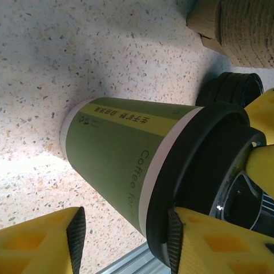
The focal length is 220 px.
- Is the matt green paper cup at 111,148 or the glossy black plastic lid at 190,165 the nearer one?
- Out of the matt green paper cup at 111,148 and the glossy black plastic lid at 190,165, closest to the camera is the glossy black plastic lid.
- Please give distance of the matt green paper cup at 111,148 from the glossy black plastic lid at 190,165. Use cm. A rough figure will do.
- The glossy black plastic lid at 190,165 lies at a distance from the matt green paper cup at 111,148 of about 5 centimeters.
- Which is at less depth: the spot at pixel 108,25 or the spot at pixel 91,239?
- Comparing how far the spot at pixel 108,25 and the spot at pixel 91,239 are from the camera, the nearer is the spot at pixel 108,25.
- distance camera the spot at pixel 13,30
Use cm. A rough figure will do.
- From the lens, the spot at pixel 13,30 is about 12 centimeters away.
- Identify the one closer to the camera: the spot at pixel 266,230 or the spot at pixel 83,42.
- The nearer to the camera, of the spot at pixel 266,230 and the spot at pixel 83,42, is the spot at pixel 83,42.
- When you look at this picture and think about how far things are from the camera, which would you say is nearer, the spot at pixel 171,182 or the spot at pixel 27,162?
- Looking at the spot at pixel 171,182 and the spot at pixel 27,162, the camera sits closer to the spot at pixel 171,182.
- What is the Euclidean distance between the spot at pixel 171,182 and the spot at pixel 13,30? Use cm. A rough figure will do.
- Measured in 3D, the distance from the spot at pixel 171,182 to the spot at pixel 13,30 is 12 centimeters.
